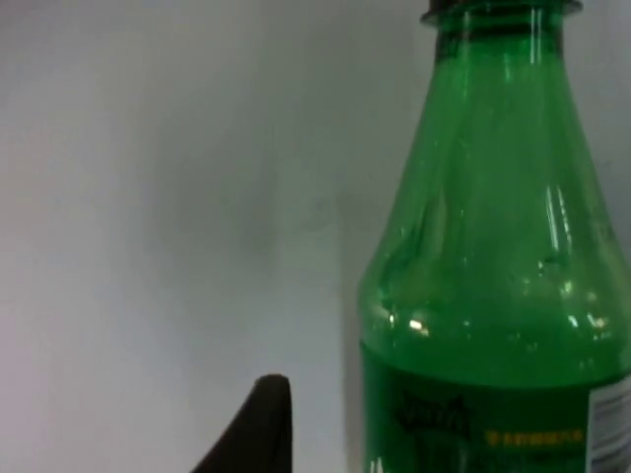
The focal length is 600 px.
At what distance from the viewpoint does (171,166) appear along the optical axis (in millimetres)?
169

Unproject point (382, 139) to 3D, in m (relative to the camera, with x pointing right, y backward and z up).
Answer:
(0.019, -0.165, 0.032)

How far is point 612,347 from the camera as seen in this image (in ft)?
0.397

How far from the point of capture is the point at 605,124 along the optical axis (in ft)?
0.532

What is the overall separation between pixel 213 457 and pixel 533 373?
0.206 feet

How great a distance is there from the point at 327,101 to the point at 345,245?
0.040 meters

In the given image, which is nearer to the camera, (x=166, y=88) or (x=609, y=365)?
(x=609, y=365)

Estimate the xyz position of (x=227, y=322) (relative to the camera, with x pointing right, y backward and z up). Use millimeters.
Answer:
(-26, -176, -20)

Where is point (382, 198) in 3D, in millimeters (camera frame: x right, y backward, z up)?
(19, -168, 16)

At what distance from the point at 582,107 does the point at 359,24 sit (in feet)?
0.208

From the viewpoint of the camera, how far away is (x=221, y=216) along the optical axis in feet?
0.560

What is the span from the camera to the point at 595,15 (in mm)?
158

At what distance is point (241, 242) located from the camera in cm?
17.2

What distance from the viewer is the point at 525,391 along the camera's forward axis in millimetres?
112

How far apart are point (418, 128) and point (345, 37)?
3.1 centimetres

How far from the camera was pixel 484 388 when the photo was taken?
0.374 feet

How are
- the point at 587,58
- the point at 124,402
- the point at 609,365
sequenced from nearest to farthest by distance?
1. the point at 609,365
2. the point at 587,58
3. the point at 124,402

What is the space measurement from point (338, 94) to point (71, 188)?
80 mm

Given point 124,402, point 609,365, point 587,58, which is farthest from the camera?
point 124,402

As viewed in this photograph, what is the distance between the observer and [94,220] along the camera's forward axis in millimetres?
172

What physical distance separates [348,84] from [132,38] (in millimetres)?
59

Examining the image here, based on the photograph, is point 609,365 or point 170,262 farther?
point 170,262

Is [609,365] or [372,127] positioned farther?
[372,127]
